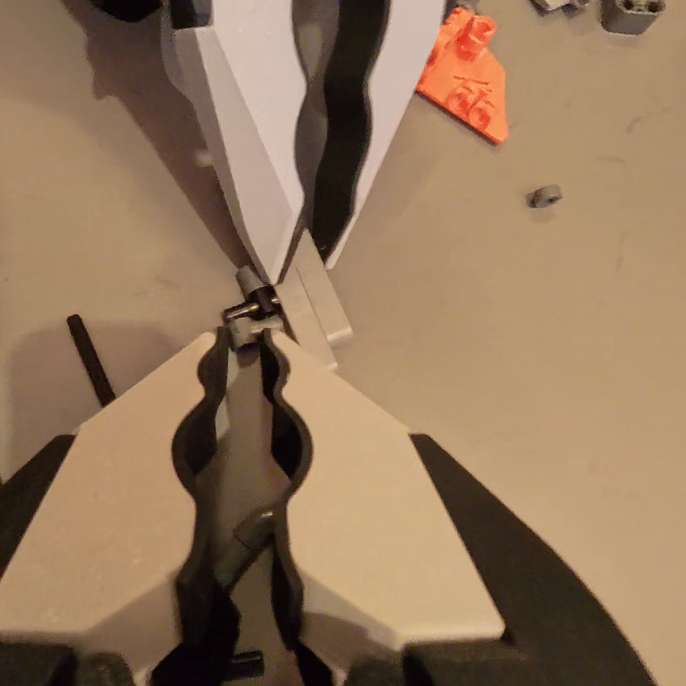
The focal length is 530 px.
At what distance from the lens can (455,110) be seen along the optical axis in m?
0.186

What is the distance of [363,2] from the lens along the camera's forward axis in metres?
0.134

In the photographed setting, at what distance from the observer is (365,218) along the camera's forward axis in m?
0.174

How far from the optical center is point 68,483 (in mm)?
75

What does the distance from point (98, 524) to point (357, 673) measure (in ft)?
0.131

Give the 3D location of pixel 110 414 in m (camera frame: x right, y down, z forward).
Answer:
(-0.044, 0.014, 0.091)

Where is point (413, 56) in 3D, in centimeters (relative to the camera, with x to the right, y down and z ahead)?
(1.5, -6.9, 14.1)

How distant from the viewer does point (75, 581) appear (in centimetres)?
6.1

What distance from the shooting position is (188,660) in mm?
128

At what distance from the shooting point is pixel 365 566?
7.1cm

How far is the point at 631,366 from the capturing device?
0.584ft

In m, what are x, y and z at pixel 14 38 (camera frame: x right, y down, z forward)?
(-0.110, -0.100, 0.167)

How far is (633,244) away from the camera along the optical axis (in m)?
0.189
